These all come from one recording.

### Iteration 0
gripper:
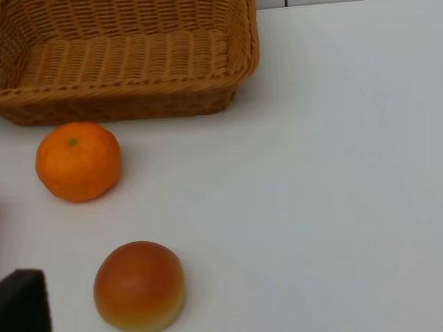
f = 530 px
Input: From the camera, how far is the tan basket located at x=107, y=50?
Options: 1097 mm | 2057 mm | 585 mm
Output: 585 mm
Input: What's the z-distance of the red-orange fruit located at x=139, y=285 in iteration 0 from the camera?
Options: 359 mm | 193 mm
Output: 359 mm

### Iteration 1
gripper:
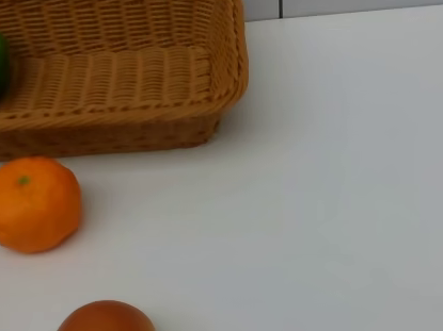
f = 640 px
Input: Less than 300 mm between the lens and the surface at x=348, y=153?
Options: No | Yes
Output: No

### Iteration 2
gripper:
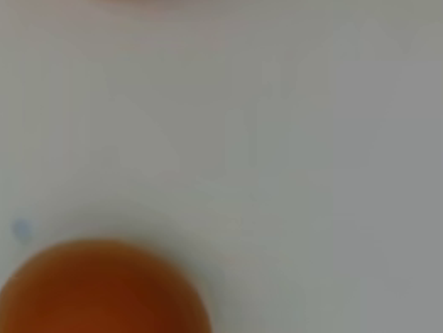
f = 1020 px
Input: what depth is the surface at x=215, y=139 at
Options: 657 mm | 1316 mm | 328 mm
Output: 328 mm
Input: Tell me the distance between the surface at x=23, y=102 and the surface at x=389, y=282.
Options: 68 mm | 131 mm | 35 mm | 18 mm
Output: 131 mm
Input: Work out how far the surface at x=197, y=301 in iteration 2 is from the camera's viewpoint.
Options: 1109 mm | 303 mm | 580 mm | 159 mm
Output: 303 mm
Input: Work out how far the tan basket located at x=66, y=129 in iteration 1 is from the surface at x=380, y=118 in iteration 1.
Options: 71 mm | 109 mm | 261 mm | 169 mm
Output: 261 mm
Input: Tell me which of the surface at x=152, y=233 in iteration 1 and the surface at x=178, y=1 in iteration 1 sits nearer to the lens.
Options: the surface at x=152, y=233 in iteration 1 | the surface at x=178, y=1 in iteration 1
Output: the surface at x=152, y=233 in iteration 1
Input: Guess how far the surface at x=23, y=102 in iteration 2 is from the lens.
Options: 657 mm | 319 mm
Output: 319 mm
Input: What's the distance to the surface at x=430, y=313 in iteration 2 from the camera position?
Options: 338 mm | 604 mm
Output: 338 mm
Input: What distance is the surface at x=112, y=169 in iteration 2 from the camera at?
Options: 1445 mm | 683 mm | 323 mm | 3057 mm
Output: 323 mm
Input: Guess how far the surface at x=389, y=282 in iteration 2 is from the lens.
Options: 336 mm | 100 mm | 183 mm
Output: 336 mm
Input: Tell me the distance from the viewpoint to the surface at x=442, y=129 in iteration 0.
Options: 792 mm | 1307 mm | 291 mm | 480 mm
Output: 480 mm
